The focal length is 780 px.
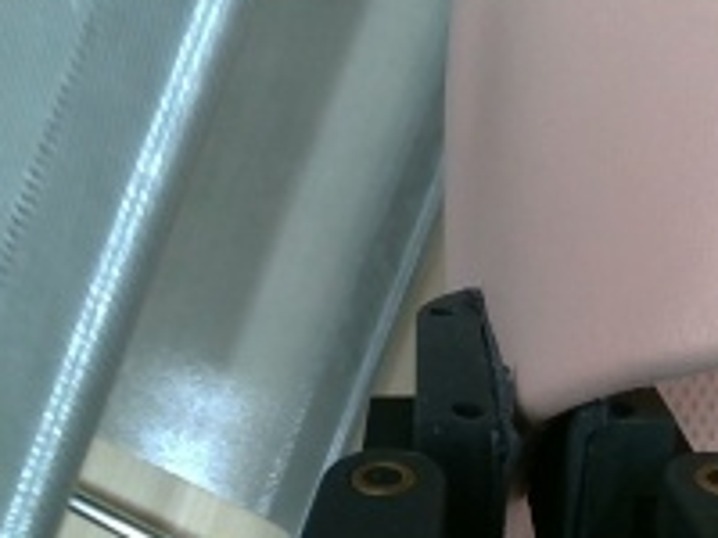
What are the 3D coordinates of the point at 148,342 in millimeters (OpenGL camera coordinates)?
(-89, -32, -341)

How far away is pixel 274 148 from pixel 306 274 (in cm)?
5.5

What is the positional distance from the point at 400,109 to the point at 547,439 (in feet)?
0.815

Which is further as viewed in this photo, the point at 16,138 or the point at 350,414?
the point at 16,138

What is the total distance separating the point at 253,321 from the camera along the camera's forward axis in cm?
32.9

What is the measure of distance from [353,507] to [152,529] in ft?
0.957

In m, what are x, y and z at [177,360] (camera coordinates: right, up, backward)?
(-0.076, -0.039, -0.337)

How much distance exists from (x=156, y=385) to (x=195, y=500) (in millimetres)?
51

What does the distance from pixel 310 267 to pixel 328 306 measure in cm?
1.8

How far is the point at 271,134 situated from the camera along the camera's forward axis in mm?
335

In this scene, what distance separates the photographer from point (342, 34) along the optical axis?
33.0 centimetres

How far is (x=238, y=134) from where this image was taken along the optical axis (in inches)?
13.32

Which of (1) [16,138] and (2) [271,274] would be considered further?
(1) [16,138]

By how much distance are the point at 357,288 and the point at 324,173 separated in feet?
0.163

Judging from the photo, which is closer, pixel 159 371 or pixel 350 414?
pixel 350 414

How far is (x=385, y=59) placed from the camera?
325 millimetres

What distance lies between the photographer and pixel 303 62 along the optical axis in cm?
33.4

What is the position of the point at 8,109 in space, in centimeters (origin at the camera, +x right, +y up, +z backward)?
(-15.2, 7.0, -36.2)

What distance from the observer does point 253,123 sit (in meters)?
0.337

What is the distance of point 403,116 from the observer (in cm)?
32.1

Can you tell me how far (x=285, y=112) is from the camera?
1.095ft
